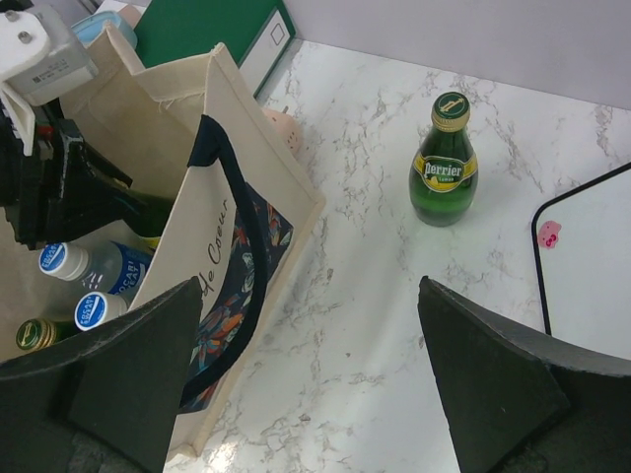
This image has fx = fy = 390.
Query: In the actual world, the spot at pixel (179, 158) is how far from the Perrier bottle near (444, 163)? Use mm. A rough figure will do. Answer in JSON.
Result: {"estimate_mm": 280}
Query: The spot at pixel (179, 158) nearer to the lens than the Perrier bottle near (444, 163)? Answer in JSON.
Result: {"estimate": false}
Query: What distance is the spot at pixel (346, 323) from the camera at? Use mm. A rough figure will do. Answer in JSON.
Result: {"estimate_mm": 439}
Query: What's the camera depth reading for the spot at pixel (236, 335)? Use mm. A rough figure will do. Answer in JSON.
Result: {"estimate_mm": 325}
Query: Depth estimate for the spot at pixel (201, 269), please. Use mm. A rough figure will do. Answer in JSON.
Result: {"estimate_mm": 278}
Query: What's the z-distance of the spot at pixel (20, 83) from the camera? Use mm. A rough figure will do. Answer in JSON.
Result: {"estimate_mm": 199}
